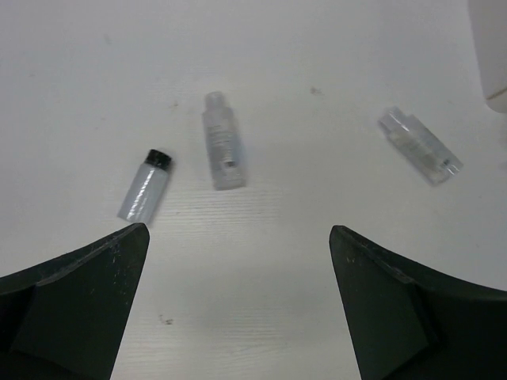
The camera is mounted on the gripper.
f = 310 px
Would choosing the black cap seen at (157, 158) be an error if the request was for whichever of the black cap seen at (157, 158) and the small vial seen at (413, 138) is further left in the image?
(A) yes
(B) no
(B)
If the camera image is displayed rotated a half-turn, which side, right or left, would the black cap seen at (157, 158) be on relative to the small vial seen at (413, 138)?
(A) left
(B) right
(B)
